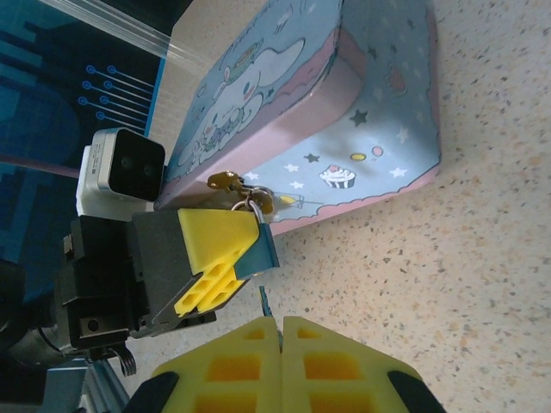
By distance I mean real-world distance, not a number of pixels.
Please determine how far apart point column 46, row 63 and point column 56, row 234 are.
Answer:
35.2 centimetres
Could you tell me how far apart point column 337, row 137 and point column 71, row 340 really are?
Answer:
15.3 centimetres
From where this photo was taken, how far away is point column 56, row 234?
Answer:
68.6 centimetres
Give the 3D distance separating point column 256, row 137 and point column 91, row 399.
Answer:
71.2 centimetres
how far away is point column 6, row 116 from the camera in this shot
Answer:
64.3 centimetres
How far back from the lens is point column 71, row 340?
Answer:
15.7 centimetres
